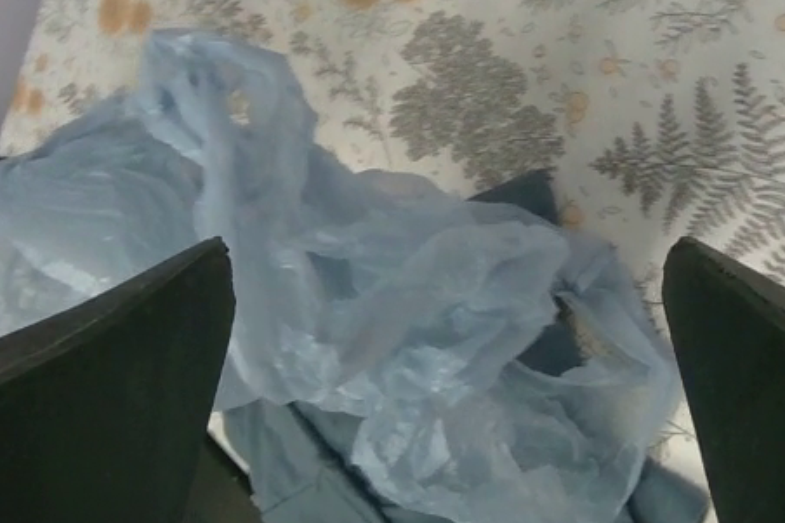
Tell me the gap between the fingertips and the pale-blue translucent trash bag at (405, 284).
Around 7.7cm.
